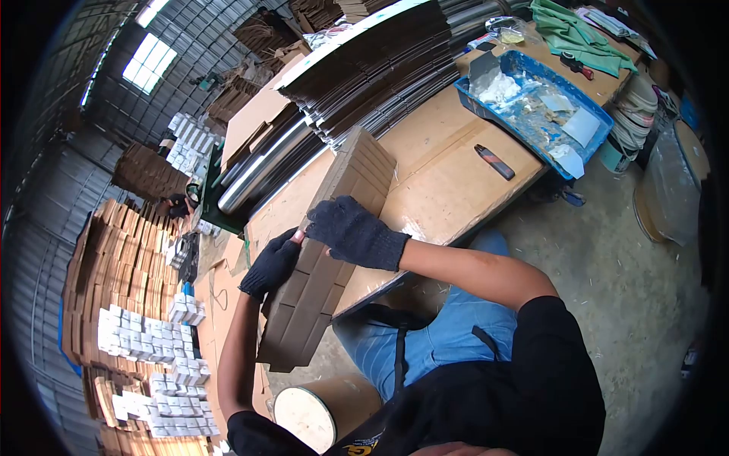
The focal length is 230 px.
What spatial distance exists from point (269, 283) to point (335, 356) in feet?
3.764

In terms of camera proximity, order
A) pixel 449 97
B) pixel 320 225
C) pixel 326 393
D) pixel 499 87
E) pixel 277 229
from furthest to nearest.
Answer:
pixel 326 393 > pixel 277 229 > pixel 449 97 > pixel 499 87 > pixel 320 225

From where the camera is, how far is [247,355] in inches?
13.55

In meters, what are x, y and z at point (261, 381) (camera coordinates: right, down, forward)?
(-0.783, 1.190, 1.467)

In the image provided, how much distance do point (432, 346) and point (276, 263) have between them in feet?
1.420

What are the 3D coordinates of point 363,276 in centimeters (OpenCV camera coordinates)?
(0.8, 9.3, 49.2)

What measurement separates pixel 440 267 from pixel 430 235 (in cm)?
13.6

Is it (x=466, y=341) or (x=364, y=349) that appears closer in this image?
(x=466, y=341)

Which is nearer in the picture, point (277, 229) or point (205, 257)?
point (277, 229)

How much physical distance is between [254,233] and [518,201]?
1301 millimetres

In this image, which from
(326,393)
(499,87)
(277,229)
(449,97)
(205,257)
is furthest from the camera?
(205,257)

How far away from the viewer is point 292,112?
0.625m

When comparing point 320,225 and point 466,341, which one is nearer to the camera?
point 320,225

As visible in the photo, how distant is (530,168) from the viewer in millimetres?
376

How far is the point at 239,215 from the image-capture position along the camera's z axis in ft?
2.842

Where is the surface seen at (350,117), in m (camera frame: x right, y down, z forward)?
(-0.025, -0.303, 0.562)

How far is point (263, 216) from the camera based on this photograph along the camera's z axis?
780mm

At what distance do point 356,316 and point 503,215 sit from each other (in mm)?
973

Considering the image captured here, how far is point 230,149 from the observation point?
2.353ft

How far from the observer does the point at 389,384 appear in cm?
52.6

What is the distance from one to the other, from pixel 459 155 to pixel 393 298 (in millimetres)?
957

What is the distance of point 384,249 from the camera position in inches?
14.01

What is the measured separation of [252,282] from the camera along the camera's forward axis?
0.367 metres
